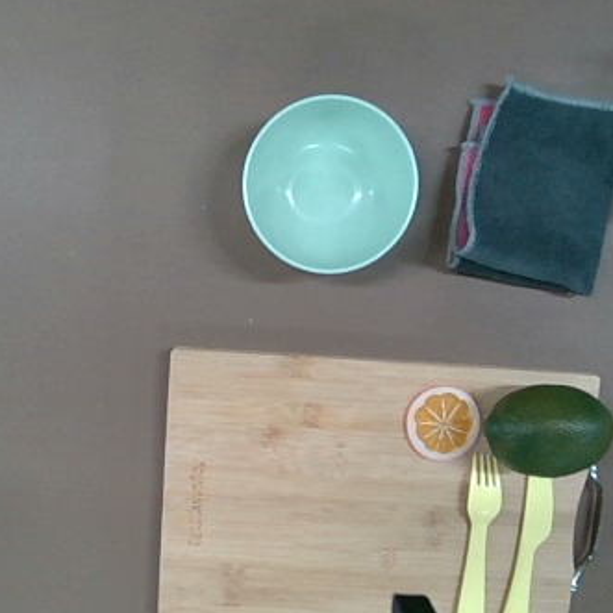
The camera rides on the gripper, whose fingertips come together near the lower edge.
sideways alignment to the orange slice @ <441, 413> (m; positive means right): 0.172
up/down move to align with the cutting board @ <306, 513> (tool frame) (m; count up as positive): -0.113
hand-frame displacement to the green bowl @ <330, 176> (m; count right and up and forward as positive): [0.085, 0.144, 0.380]
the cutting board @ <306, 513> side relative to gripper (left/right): right
